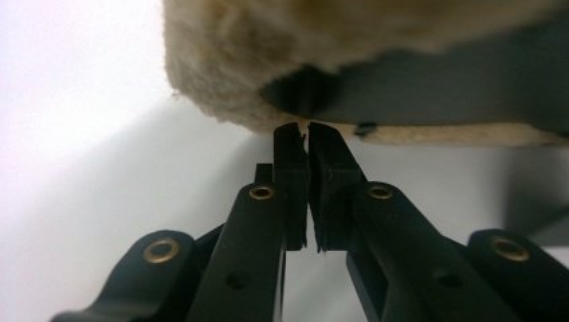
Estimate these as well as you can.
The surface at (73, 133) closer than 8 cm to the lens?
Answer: nope
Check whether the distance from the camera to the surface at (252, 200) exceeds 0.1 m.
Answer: nope
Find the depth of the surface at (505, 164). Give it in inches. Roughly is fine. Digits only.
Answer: 6
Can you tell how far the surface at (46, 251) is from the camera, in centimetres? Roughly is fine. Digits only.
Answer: 12
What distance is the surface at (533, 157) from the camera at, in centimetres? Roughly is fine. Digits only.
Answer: 15
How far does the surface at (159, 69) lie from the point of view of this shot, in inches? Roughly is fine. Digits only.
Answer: 6
